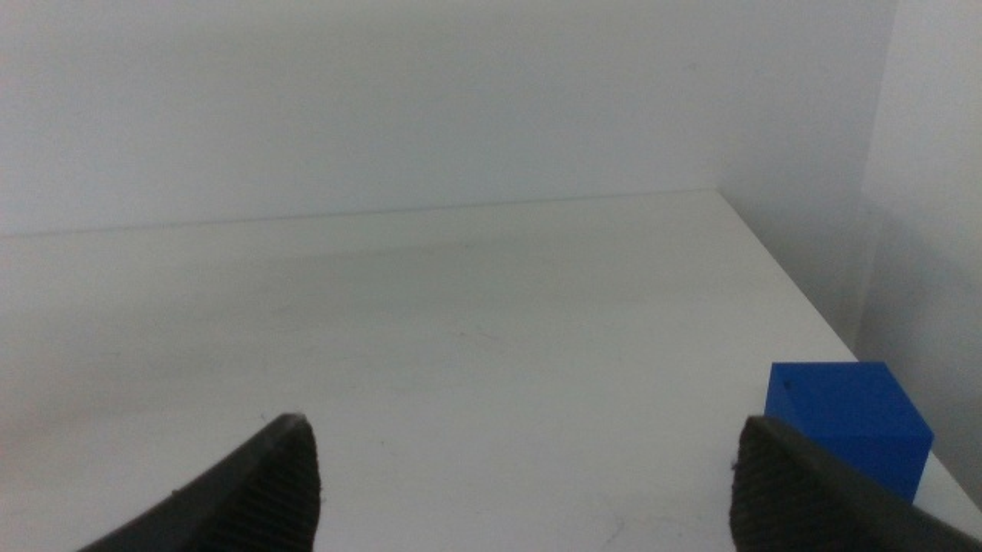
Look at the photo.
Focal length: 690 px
* **the blue cube at pixel (849, 427) offset from fingertips along pointing direction:** 14 centimeters
* **the blue cube at pixel (849, 427) lateral displacement from the fingertips:** right by 14 centimeters
